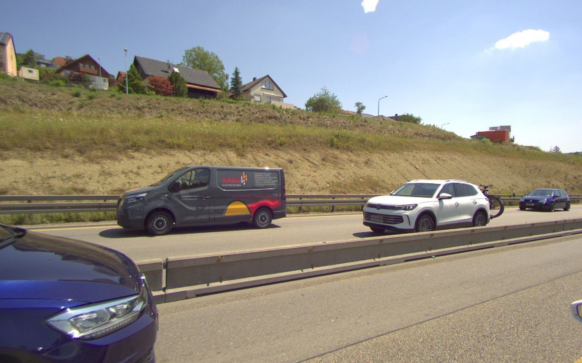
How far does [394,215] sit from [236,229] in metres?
4.66

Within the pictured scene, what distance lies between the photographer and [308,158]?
76.8ft

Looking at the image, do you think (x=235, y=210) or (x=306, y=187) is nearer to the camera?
(x=235, y=210)

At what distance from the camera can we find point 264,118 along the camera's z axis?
38465 millimetres

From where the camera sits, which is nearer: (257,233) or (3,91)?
(257,233)

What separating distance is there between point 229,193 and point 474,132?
3263 inches

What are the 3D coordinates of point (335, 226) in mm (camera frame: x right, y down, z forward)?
(1480, 1433, 10010)

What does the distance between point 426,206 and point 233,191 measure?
5.50 metres

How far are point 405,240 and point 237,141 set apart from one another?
17.2m

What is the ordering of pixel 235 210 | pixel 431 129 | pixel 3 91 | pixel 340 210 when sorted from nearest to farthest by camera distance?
pixel 235 210
pixel 340 210
pixel 3 91
pixel 431 129

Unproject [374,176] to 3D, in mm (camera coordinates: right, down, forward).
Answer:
(6753, -414, 24638)

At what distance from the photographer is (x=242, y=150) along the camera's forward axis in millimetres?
21168

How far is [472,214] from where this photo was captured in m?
9.36

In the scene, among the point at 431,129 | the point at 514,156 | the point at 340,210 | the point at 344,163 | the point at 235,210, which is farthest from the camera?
the point at 431,129

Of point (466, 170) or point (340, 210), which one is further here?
point (466, 170)

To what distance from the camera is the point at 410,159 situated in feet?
102

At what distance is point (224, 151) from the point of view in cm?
2045

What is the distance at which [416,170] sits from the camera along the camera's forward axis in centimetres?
2924

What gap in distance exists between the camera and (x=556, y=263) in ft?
19.1

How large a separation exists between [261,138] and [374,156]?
37.7 ft

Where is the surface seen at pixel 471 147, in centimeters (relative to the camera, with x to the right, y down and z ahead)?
(2555, -460, 4292)

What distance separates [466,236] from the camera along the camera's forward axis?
721cm

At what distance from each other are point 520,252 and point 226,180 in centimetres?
771
